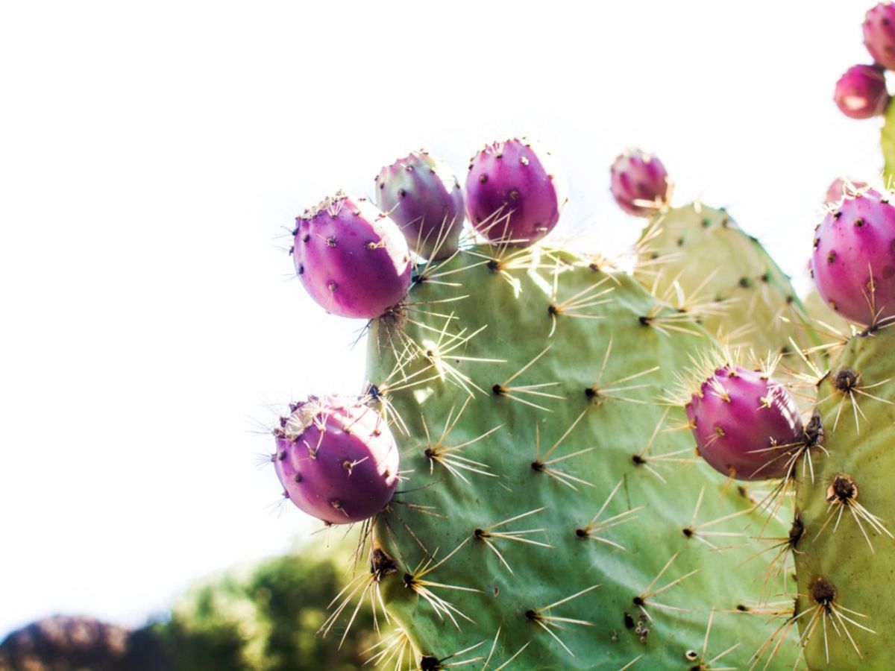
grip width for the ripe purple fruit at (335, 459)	5.1 centimeters.
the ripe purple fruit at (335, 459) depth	55.4 centimeters.
